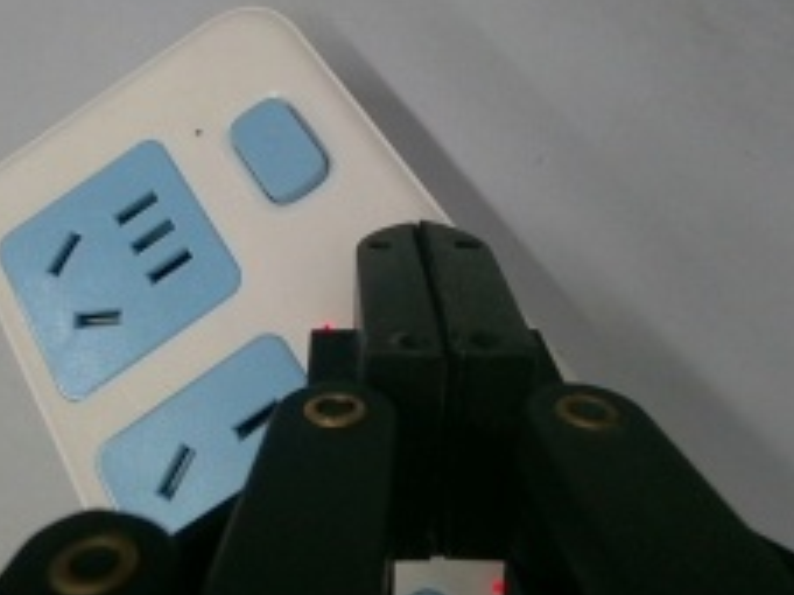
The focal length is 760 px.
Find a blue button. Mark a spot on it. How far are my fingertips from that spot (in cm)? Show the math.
Where the fingertips would meet: at (398, 275), depth ≈ 11.2 cm
Blue button: at (281, 152), depth ≈ 12.5 cm
Ahead = object depth − fingertip depth = 12.5 − 11.2 = 1.3 cm
Right of the fingertips ≈ -1.8 cm
Down from the fingertips ≈ -1.9 cm
Straight-line distance = √(ahead² + right² + down²) = √(1.3² + (-1.8)² + (-1.9)²) = 2.9 cm
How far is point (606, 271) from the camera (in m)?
0.138
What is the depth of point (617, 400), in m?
0.072
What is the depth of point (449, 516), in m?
0.078
